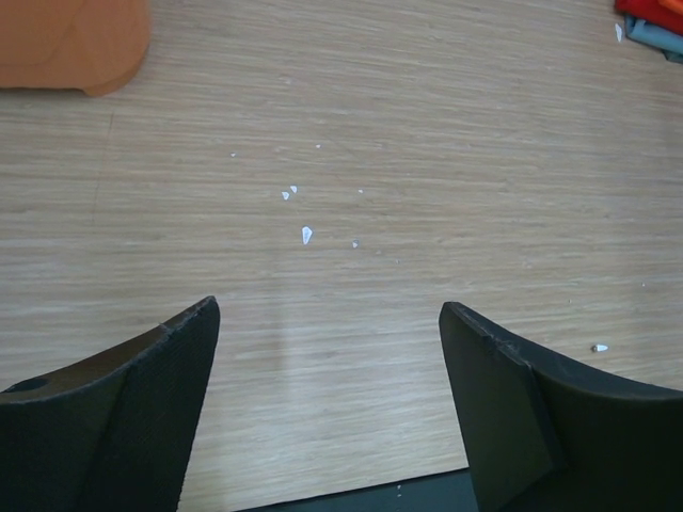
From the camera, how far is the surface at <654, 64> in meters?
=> 0.576
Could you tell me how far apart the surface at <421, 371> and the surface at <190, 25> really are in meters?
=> 0.393
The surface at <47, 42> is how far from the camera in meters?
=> 0.269
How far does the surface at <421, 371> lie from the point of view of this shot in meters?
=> 0.391
